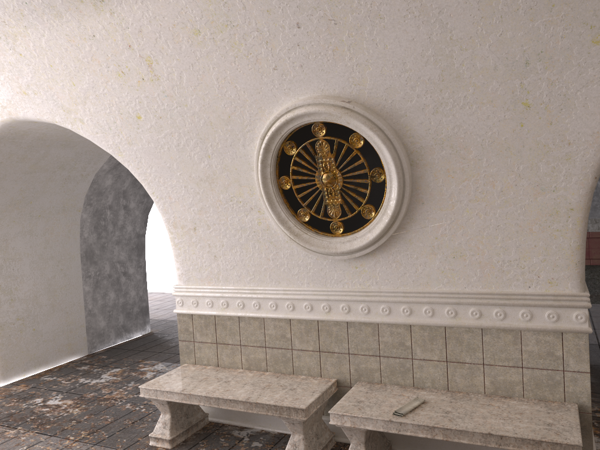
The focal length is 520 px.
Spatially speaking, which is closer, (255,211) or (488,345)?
(488,345)

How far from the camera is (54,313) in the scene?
6722 mm

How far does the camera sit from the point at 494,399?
3.52 meters

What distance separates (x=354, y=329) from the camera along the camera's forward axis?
4031mm

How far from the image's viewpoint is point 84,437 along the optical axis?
4509mm

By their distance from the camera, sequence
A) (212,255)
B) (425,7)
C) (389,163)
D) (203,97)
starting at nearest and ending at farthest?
(425,7)
(389,163)
(203,97)
(212,255)

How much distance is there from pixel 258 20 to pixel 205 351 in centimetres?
284

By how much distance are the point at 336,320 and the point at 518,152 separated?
181 centimetres

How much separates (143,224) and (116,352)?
2.04 metres

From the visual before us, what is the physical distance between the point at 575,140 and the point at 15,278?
19.9 feet

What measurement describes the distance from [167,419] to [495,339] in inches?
105

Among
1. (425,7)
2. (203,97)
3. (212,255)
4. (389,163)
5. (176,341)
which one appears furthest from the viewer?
(176,341)

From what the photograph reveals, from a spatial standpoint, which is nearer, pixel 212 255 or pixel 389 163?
pixel 389 163

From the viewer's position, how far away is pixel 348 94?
139 inches

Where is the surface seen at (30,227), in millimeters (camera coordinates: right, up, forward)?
(-3325, -25, 6403)

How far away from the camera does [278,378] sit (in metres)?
4.23

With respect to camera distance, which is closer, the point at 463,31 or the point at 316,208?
the point at 463,31

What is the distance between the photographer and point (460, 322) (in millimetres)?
3666

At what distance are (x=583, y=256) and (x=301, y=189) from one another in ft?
6.97

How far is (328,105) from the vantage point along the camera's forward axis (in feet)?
11.6

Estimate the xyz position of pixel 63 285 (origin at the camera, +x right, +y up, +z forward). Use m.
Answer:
(-3.12, -0.80, 6.86)

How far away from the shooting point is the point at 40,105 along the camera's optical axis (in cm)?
458

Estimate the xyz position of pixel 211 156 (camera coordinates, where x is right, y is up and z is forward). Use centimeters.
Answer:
(-72, 56, 422)
